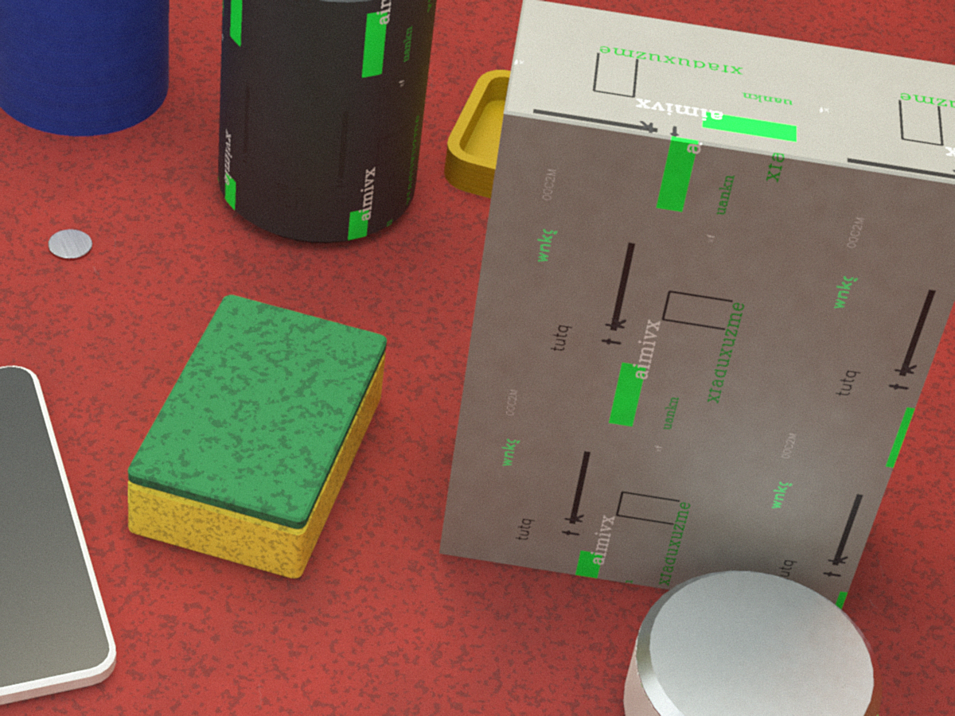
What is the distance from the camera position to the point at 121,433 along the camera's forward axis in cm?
78.2

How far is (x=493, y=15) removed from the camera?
1.014m

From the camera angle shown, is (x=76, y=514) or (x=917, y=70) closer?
(x=917, y=70)

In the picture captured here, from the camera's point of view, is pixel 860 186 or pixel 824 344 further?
pixel 824 344

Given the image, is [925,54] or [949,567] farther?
[925,54]

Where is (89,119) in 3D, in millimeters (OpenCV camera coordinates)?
(-172, -106, 904)

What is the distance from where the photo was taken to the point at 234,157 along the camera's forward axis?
2.812ft

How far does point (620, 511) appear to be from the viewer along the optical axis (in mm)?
728

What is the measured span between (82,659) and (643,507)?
20.3cm

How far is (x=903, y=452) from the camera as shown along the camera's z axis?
82.1 cm

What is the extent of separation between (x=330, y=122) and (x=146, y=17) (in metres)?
0.118

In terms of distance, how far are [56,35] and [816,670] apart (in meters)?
0.424

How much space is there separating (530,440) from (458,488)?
1.47 inches

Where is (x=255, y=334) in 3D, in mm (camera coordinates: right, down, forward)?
(-85, -9, 781)

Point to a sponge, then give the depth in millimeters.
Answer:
[257, 436], 742 millimeters

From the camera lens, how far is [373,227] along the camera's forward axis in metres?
0.872

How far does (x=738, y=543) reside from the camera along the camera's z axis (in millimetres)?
733

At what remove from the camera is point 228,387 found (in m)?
0.758
